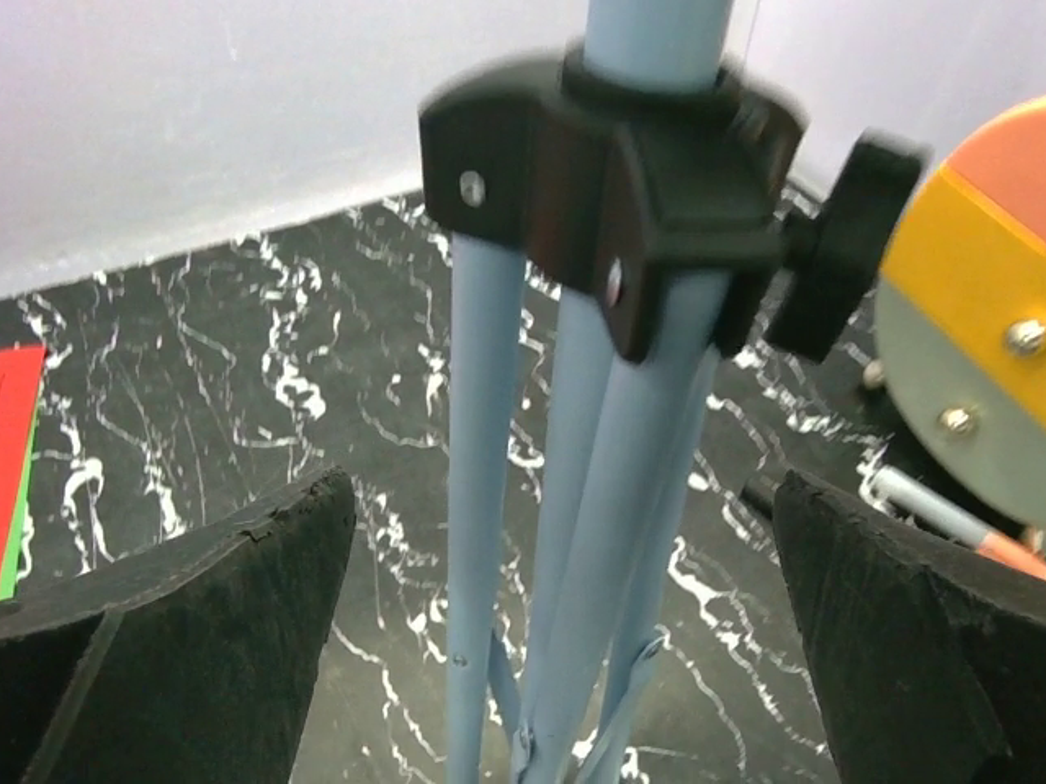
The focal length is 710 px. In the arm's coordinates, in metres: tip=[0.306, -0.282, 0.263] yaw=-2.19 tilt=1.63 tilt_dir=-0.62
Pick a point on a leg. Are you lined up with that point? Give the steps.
Leg: at (487, 268)
Spot straight below the gripper: (562, 483)
Error right in the image ≈ -0.019 m
Error up in the image ≈ 0.012 m
Image right, in the arm's axes = (cos(yaw), sin(yaw)) = (cos(-2.19), sin(-2.19)) = (-0.580, -0.814)
Image up, in the arm's axes = (-sin(yaw), cos(yaw)) = (0.814, -0.580)
Move = error right × image right + error up × image up = -0.019 × (-0.580, -0.814) + 0.012 × (0.814, -0.580) = (0.021, 0.009) m
New position = tip + move = (0.306, -0.282) + (0.021, 0.009) = (0.327, -0.273) m
Distance to move = √(0.021² + 0.009²) = 0.023 m
Lined up (within 0.02 m)? 0.023 ≥ 0.02, so no
